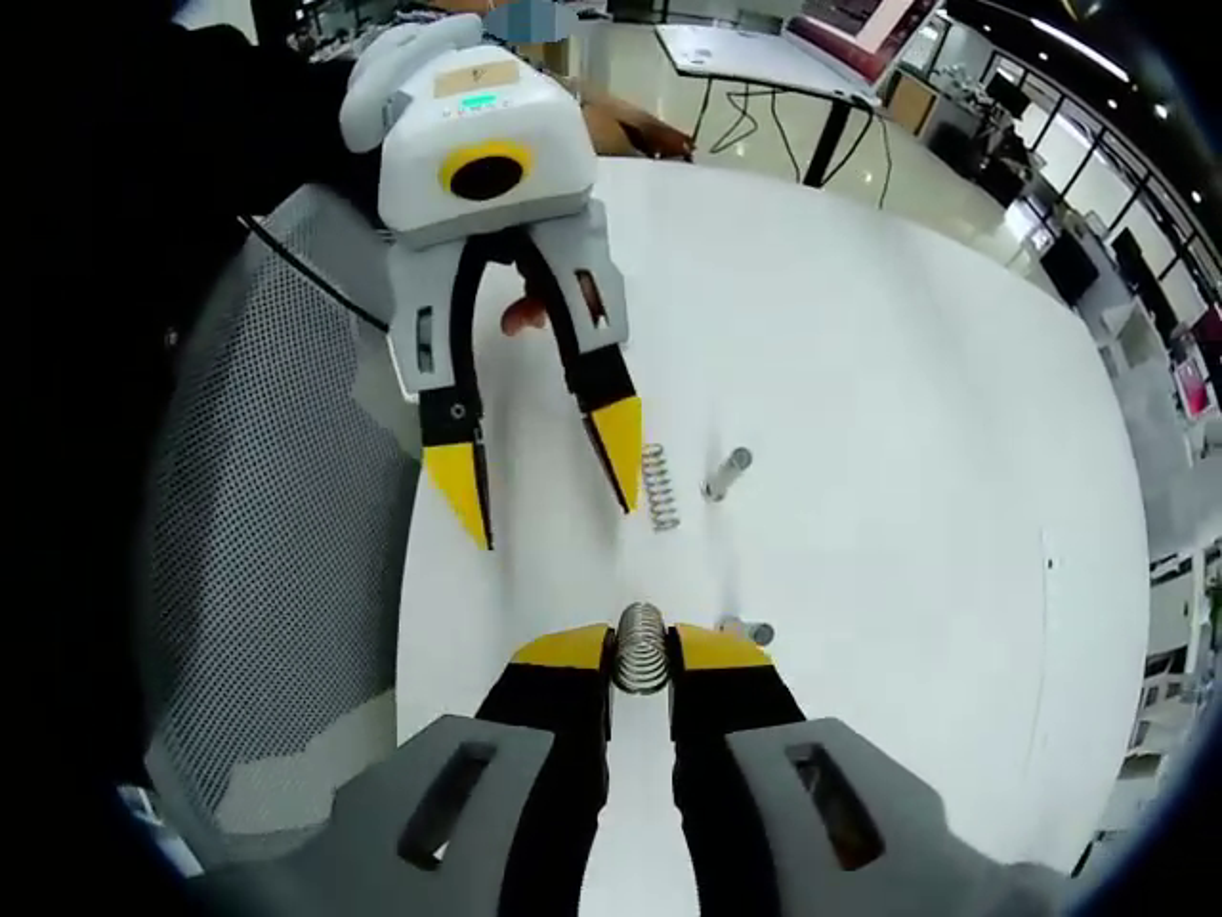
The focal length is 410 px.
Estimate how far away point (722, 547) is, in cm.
23.6
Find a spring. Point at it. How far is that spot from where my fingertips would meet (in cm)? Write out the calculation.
Where the fingertips would meet: pixel (637, 639), depth ≈ 12.5 cm
Spring: pixel (655, 472), depth ≈ 25.2 cm
Forward = object depth - fingertip depth = 25.2 - 12.5 = 12.7 cm
Right of the fingertips ≈ 1.5 cm
Down from the fingertips ≈ -5.0 cm
Straight-line distance = √(forward² + right² + down²) = √(12.7² + 1.5² + (-5.0)²) = 13.7 cm
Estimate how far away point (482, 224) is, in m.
0.119
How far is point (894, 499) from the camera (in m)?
0.251
